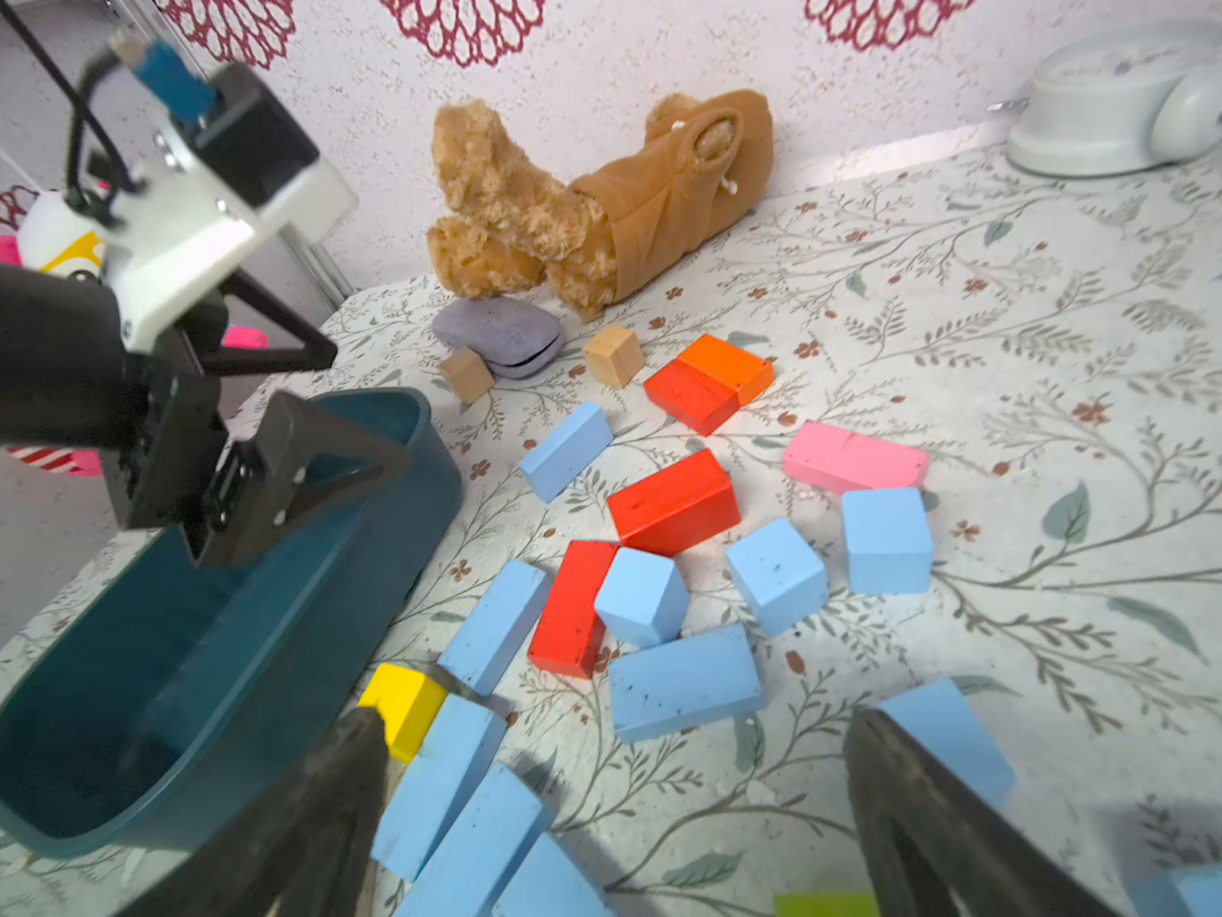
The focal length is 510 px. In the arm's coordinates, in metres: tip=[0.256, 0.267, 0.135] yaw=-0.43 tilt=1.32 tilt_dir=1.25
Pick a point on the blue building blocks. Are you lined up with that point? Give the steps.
Blue building blocks: at (683, 682)
Spot straight below the gripper: (752, 884)
Gap right in the image: about -0.014 m
Gap up in the image: about 0.059 m
Image right, in the arm's axes = (cos(yaw), sin(yaw)) = (cos(-0.43), sin(-0.43)) = (0.909, -0.417)
Image up, in the arm's axes = (-sin(yaw), cos(yaw)) = (0.417, 0.909)
Move = gap right * image right + gap up * image up = -0.014 * (0.909, -0.417) + 0.059 * (0.417, 0.909) = (0.012, 0.059) m
Goal = tip + move = (0.256, 0.267) + (0.012, 0.059) = (0.268, 0.326) m
Distance to move = sqrt(0.012^2 + 0.059^2) = 0.060 m
Lined up (within 0.02 m)? 0.060 >= 0.02, so no
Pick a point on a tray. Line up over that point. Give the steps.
Tray: at (303, 635)
Spot straight below the gripper: (752, 884)
Gap right in the image: about -0.184 m
Gap up in the image: about 0.086 m
Image right, in the arm's axes = (cos(yaw), sin(yaw)) = (cos(-0.43), sin(-0.43)) = (0.909, -0.417)
Image up, in the arm's axes = (-sin(yaw), cos(yaw)) = (0.417, 0.909)
Move = gap right * image right + gap up * image up = -0.184 * (0.909, -0.417) + 0.086 * (0.417, 0.909) = (-0.131, 0.155) m
Goal = tip + move = (0.256, 0.267) + (-0.131, 0.155) = (0.125, 0.422) m
Distance to move = sqrt((-0.131)^2 + 0.155^2) = 0.203 m
Lined up to begin with (within 0.02 m)? 0.203 >= 0.02, so no
